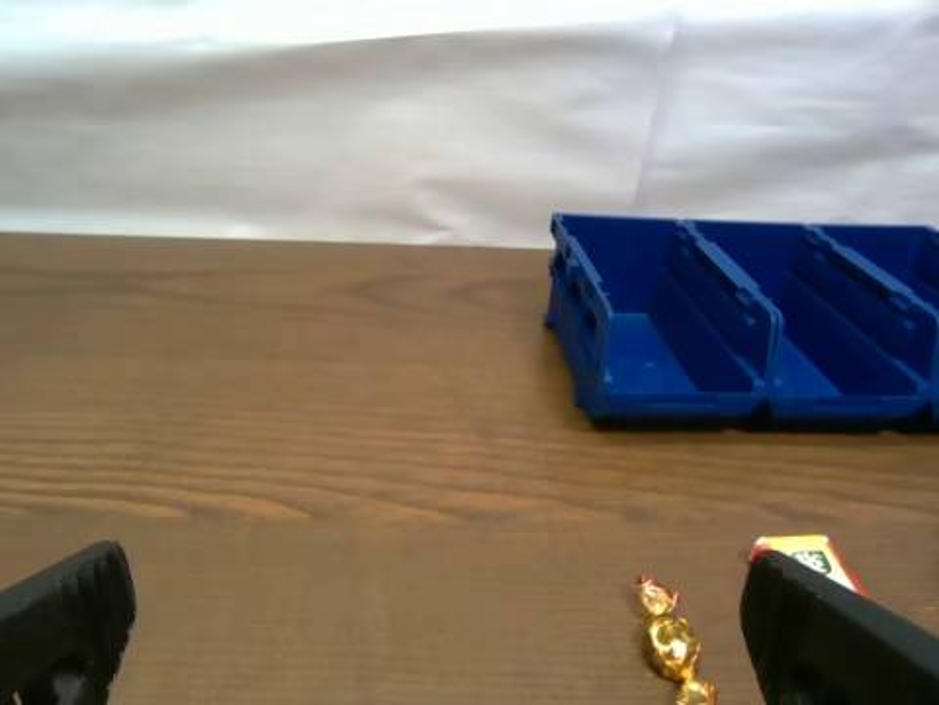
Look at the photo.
Horizontal centring check: should the blue tray near <722, 320> move left or right, with the camera held still?
a) right b) left
b) left
Assess: does a 30 inches forward motion of the gripper leave the fingertips short of the blue tray near <722, 320>?
a) Yes b) No
b) No
